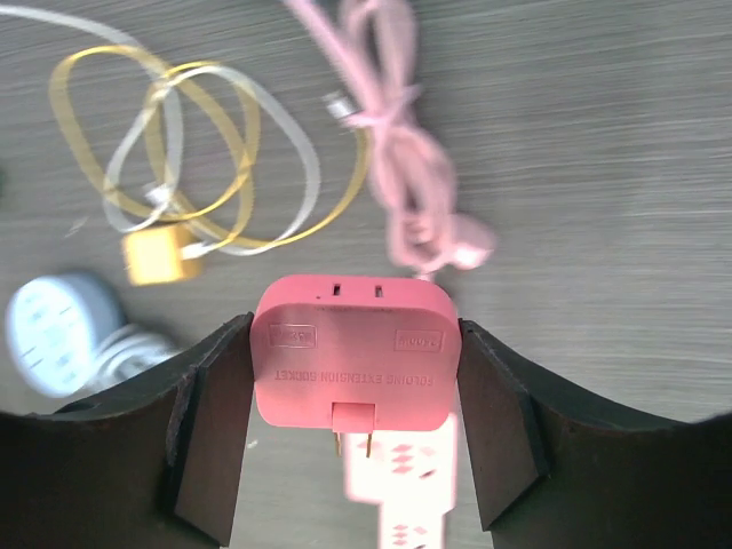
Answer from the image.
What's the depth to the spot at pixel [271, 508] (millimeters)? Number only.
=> 379
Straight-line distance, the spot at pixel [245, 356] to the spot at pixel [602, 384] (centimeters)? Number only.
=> 25.6
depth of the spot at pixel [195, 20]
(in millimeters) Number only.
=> 325
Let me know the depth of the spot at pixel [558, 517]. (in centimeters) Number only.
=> 6.9
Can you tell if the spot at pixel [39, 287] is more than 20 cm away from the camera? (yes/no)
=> yes
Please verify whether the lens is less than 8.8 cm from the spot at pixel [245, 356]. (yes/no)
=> no
